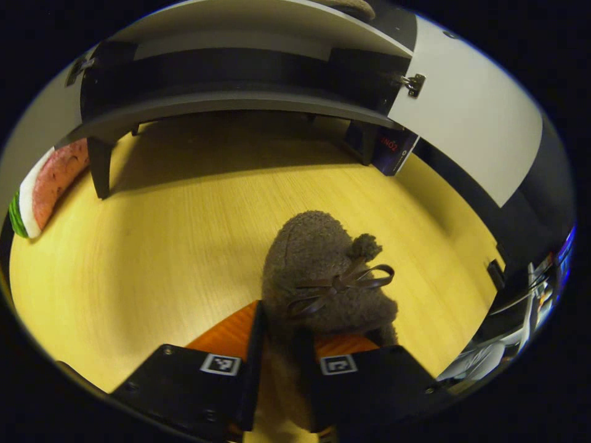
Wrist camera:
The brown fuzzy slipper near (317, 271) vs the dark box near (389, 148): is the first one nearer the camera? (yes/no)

Yes.

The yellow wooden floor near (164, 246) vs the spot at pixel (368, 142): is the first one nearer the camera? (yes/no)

Yes.

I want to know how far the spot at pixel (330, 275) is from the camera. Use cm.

11.6 centimeters.

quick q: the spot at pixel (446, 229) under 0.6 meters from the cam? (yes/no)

Yes.

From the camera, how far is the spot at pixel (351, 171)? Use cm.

35.0 centimeters.

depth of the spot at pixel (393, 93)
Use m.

0.252 meters.

